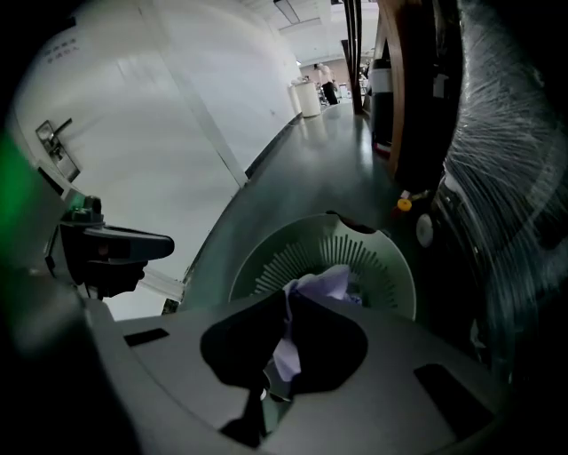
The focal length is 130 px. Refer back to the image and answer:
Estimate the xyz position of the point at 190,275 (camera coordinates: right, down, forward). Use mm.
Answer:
(-632, 314, 730)

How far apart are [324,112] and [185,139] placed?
9.826ft

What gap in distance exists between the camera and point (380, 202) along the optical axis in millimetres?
613

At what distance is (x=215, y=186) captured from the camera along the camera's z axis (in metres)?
0.906

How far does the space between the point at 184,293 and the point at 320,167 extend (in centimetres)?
129.3

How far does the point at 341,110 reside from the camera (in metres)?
2.174

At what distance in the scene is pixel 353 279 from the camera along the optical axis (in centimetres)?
43.0

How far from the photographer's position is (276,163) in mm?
1242

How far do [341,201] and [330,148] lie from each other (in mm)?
742

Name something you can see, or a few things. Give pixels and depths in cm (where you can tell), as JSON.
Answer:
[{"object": "purple cloth", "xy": [315, 287]}, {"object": "basket", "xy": [267, 259], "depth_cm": 33.1}]

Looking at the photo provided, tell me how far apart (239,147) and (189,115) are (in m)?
0.517

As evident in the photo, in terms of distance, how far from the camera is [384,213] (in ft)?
1.857

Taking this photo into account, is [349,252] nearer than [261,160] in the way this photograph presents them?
Yes

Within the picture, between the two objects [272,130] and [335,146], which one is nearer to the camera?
[335,146]

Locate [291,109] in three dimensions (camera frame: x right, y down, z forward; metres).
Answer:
(0.070, -2.348, 2.200)

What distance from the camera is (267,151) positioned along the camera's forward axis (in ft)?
4.931

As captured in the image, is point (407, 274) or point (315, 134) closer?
point (407, 274)

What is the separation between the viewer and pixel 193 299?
609 mm
